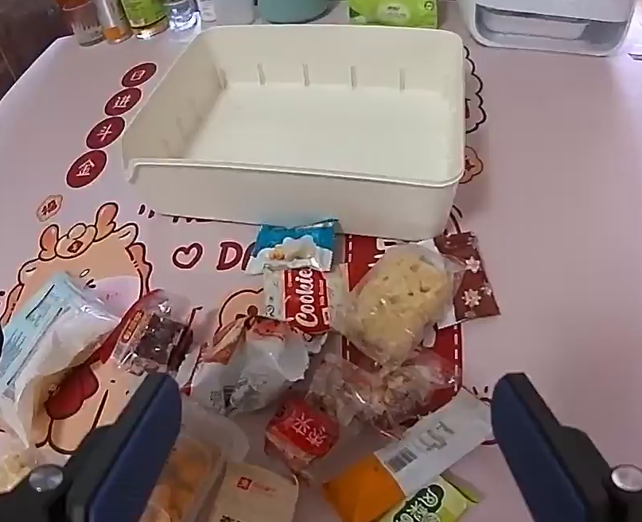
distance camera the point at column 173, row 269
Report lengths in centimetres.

about 44.3 cm

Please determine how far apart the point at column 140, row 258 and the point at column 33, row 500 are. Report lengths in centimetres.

about 41.0 cm

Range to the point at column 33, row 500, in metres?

about 0.067 m

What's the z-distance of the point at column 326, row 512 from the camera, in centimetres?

about 30.7 cm

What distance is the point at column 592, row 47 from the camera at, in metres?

about 0.582 m

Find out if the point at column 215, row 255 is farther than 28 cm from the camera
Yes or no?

yes

